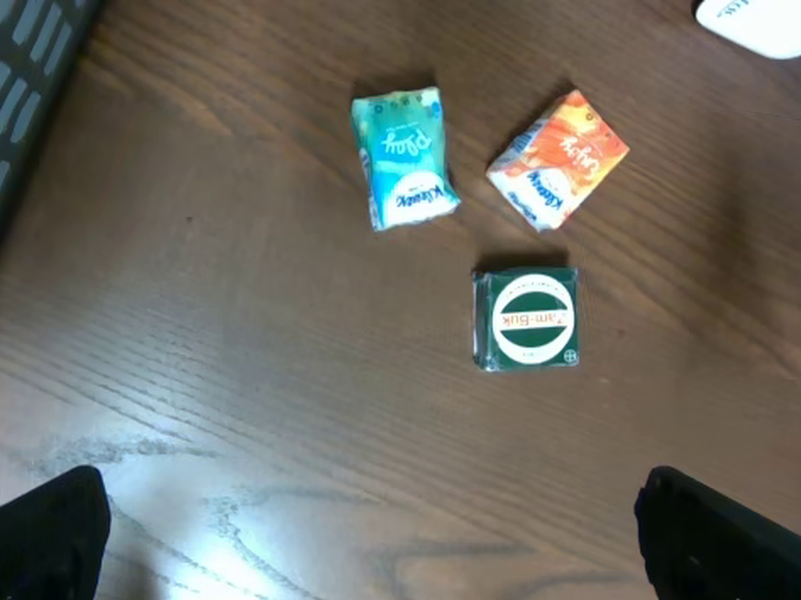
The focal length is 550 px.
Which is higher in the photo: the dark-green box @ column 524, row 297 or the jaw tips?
the dark-green box @ column 524, row 297

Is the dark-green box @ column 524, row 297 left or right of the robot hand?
right

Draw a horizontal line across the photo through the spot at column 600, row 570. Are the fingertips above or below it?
above

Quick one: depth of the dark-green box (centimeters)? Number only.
34.0

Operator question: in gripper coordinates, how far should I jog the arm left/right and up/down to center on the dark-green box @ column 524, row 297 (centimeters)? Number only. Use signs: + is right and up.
[9.6, -7.3]

